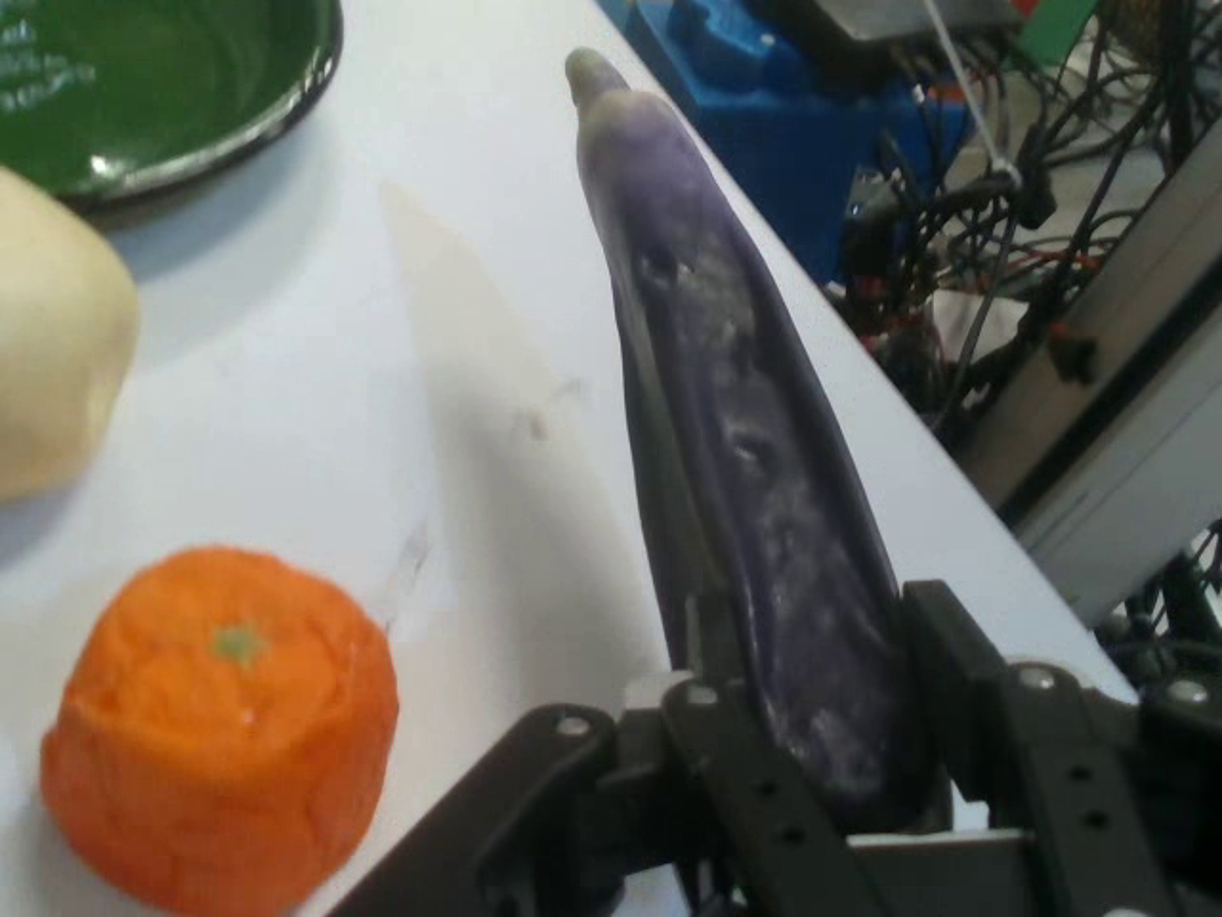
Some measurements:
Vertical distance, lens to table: 232 millimetres
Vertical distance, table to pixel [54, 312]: 54 millimetres
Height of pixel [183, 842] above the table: 30 millimetres
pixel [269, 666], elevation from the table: 50 millimetres
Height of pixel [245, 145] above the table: 30 millimetres
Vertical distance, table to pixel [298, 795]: 42 millimetres
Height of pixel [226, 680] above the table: 49 millimetres
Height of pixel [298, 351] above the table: 0 millimetres
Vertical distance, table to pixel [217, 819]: 39 millimetres
